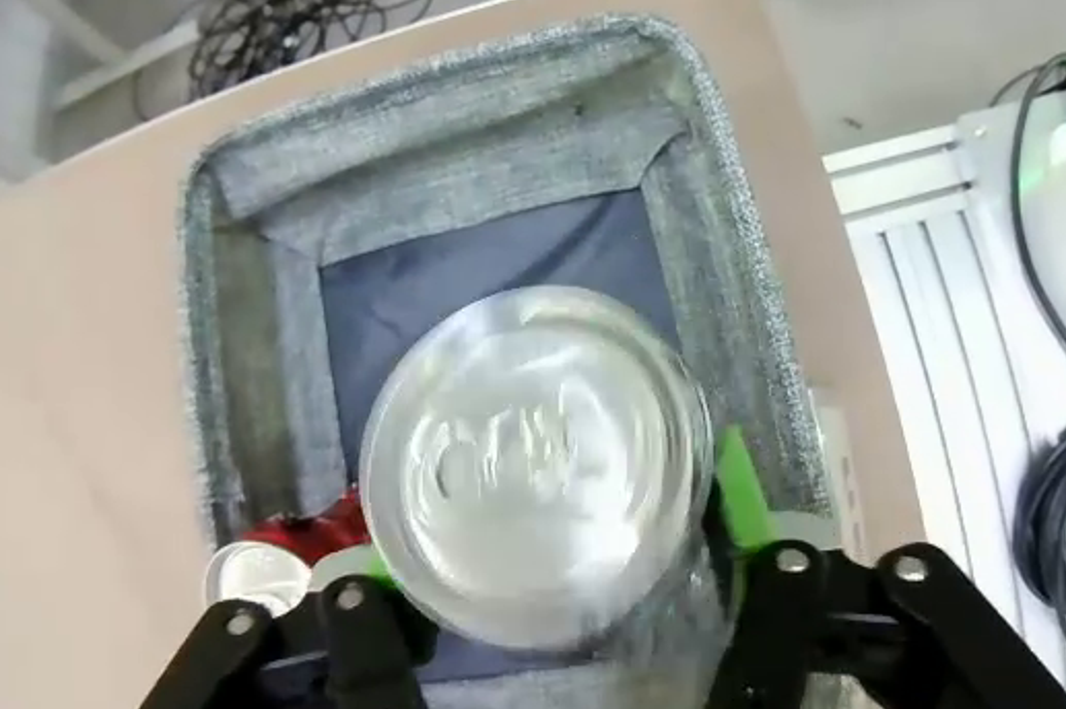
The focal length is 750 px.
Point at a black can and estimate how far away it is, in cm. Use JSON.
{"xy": [537, 468], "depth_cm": 10.3}
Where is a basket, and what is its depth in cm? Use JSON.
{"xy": [229, 295], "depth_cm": 30.5}
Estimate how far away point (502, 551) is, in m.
0.097
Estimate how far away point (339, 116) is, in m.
0.298
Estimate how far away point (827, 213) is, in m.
0.324
